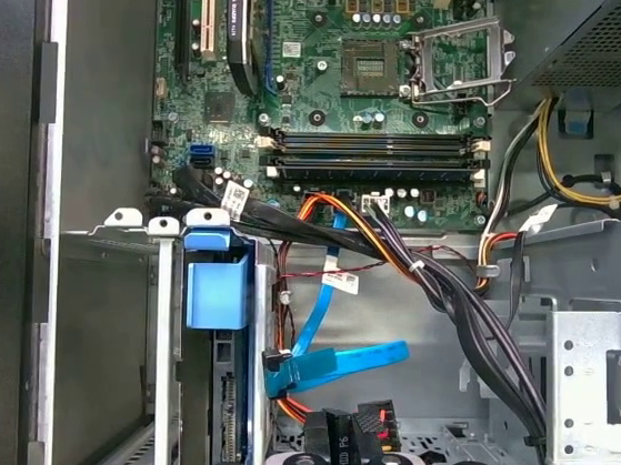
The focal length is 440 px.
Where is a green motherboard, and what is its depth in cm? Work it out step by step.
Location: (334, 69)
Edges: (154, 112), (487, 112)
Span in the image = 487 - 154 = 333 px
Actual span ≈ 24.2 cm
Distance = focal length × actual span / span in the image = 440 × 24.2 / 333 = 32.0 cm
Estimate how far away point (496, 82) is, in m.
0.295
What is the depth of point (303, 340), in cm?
25.9
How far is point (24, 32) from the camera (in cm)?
16.3
